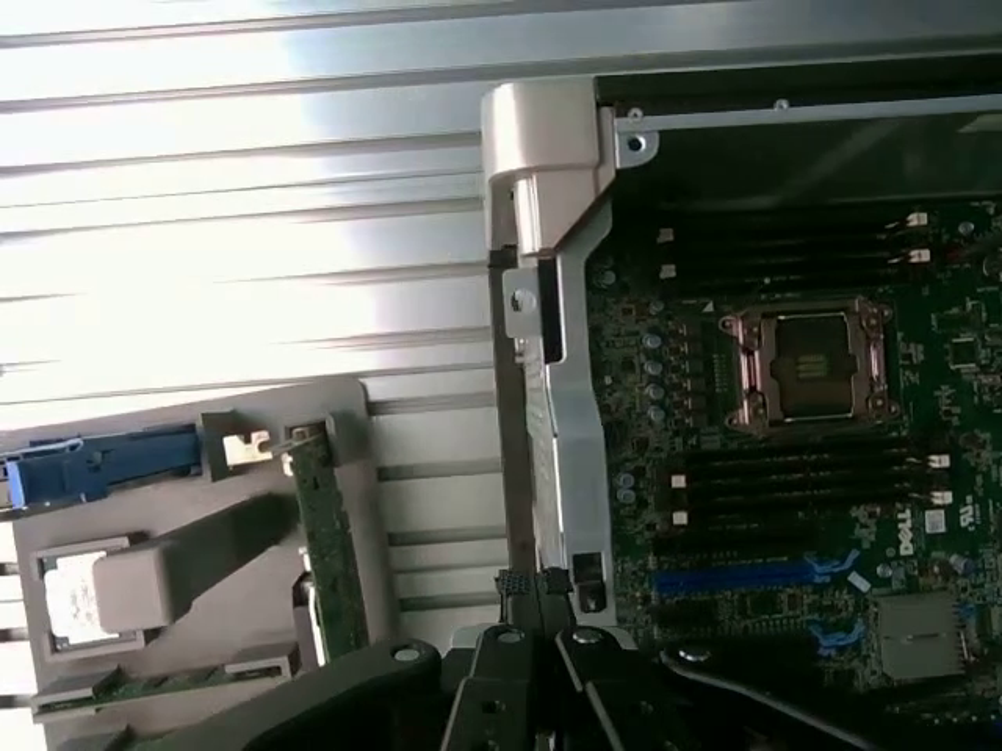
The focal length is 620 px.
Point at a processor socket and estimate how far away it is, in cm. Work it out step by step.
Pixel: (811, 355)
Endpoints: (740, 371), (883, 360)
Size in pixels = sqrt((883 - 740)**2 + (371 - 360)**2) = 143 px
Actual size ~ 8.5 cm
Distance = focal length * actual size / size in pixels = 620 * 8.5 / 143 = 36.9 cm
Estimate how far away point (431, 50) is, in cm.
36.9
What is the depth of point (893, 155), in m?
0.284
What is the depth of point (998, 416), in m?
0.358
